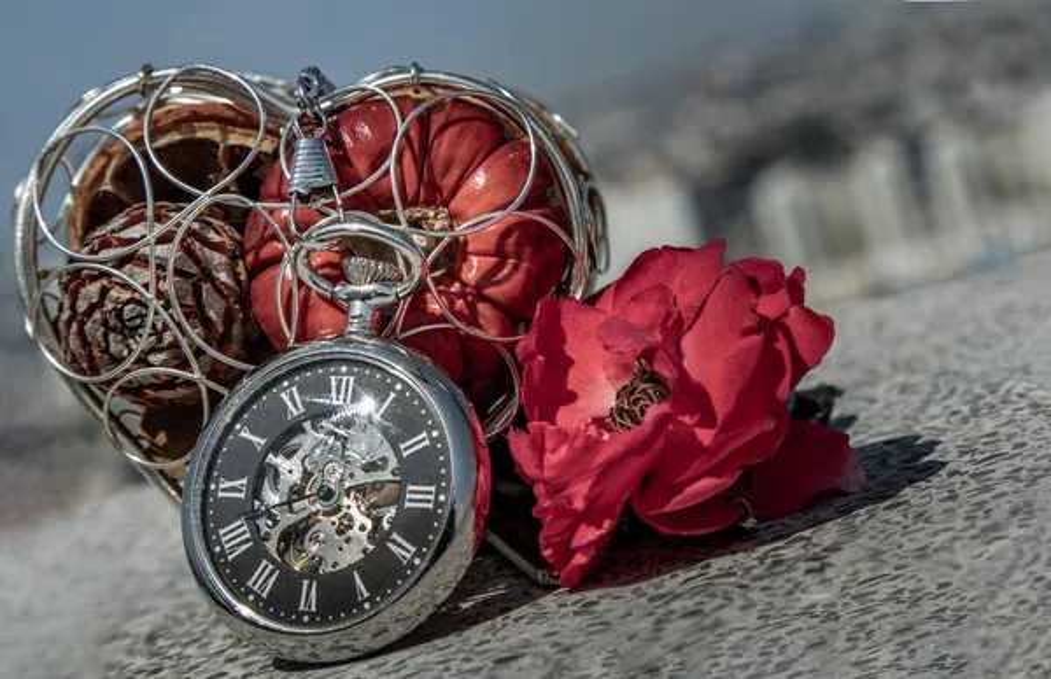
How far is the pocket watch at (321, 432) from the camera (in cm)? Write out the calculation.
Edge pixels: (335, 221), (335, 663)
True size ≈ 6.4 cm
Size in the image = 663 - 221 = 442 px
Focal length ≈ 2090 px
Distance from the camera = focal length * true size / size in the image = 2090 * 6.4 / 442 = 30.3 cm
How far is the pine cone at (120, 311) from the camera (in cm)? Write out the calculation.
Edge pixels: (157, 202), (157, 407)
True size ≈ 3.3 cm
Size in the image = 407 - 202 = 205 px
Distance from the camera = focal length * true size / size in the image = 2090 * 3.3 / 205 = 33.6 cm
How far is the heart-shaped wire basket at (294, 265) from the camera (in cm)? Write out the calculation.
Edge pixels: (14, 265), (608, 265)
True size ≈ 9.6 cm
Size in the image = 608 - 14 = 594 px
Distance from the camera = focal length * true size / size in the image = 2090 * 9.6 / 594 = 33.8 cm
